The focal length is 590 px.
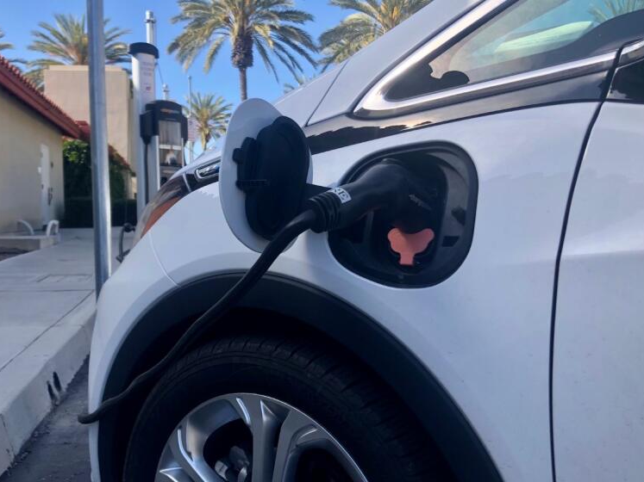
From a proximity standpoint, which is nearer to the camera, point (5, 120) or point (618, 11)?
point (618, 11)

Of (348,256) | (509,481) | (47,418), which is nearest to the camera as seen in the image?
(509,481)

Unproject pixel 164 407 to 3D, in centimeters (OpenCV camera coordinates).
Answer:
(-46, 49, 173)

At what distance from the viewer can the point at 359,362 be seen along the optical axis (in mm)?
1496

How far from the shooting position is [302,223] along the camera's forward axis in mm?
1327

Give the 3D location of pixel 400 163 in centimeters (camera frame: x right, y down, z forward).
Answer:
(19, -19, 147)

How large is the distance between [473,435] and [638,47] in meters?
0.88

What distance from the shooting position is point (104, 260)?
4.94 meters

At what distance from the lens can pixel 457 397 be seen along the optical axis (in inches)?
50.7

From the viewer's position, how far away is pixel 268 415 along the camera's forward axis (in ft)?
5.19

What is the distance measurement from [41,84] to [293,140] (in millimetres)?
30929

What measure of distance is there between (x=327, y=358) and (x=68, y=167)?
21497 millimetres

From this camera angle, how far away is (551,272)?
46.7 inches

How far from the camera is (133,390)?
5.76ft

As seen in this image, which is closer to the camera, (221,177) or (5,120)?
(221,177)

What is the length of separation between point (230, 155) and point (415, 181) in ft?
1.47

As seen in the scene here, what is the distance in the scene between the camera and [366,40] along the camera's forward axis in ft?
41.7

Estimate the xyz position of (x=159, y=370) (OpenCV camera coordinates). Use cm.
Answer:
(-45, 36, 163)

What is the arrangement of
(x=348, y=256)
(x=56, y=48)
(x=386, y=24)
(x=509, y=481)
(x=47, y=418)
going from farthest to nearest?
(x=56, y=48), (x=386, y=24), (x=47, y=418), (x=348, y=256), (x=509, y=481)

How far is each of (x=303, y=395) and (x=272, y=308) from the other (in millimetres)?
237

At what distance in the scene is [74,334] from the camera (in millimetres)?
4504

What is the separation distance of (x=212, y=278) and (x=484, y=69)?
0.91 meters

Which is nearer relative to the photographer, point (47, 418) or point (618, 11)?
point (618, 11)
